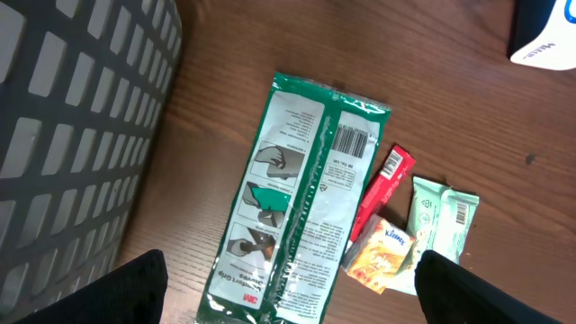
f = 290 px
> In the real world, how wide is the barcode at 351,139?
1.4 in
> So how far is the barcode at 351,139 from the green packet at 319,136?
1.4 in
